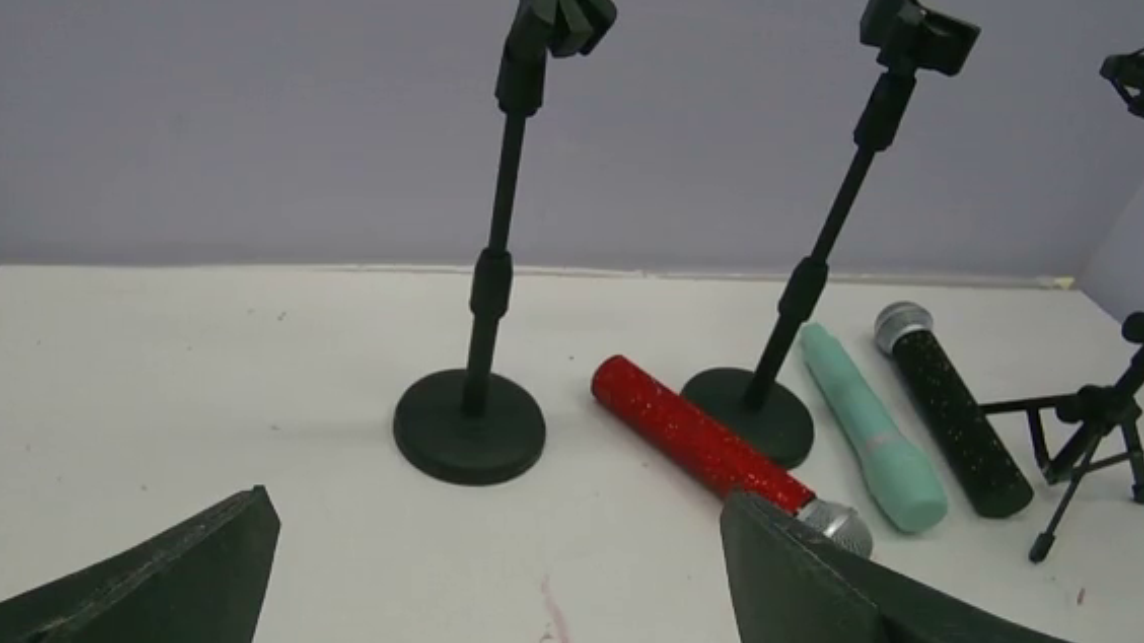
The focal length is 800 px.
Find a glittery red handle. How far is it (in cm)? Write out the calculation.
Position in the image: (668, 422)
Endpoints: (596, 370), (792, 512)
Size in pixels = √((792 - 596)² + (512 - 370)²) = 242 px
True size ≈ 17.9 cm
Depth = focal length × true size / size in pixels = 800 × 17.9 / 242 = 59.2 cm
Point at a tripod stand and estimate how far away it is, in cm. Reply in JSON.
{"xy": [1100, 408], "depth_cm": 56.9}
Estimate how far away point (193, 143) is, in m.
0.625
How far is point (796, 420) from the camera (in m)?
0.624
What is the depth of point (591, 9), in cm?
37.4
